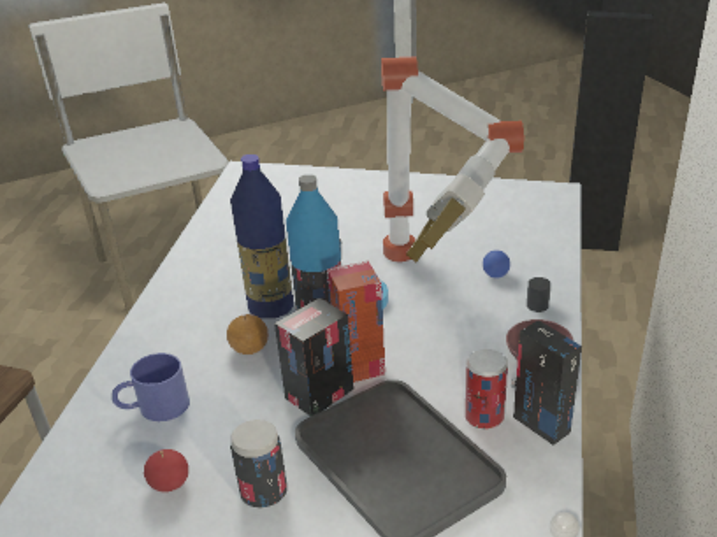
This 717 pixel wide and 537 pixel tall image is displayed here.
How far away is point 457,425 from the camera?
1.423 m

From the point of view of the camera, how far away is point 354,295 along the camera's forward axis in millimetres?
1428

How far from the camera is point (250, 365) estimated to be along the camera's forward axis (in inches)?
62.21

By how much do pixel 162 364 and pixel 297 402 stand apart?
234mm

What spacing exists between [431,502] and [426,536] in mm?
71

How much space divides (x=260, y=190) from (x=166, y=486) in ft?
1.745

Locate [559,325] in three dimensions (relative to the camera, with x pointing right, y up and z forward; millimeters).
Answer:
(362, -102, 1561)

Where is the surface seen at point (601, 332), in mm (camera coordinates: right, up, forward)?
(798, -208, 2829)

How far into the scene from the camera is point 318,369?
142.3 cm

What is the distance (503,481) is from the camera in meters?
1.293

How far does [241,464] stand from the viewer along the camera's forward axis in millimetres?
1252

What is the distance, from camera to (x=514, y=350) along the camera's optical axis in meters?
1.551

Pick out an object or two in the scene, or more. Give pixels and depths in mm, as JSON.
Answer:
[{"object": "jar", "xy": [259, 464], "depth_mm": 1247}, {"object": "tray", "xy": [399, 462], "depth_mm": 1358}, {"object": "box", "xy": [547, 381], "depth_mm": 1320}]

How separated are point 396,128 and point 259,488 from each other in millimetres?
687

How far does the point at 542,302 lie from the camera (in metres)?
1.655
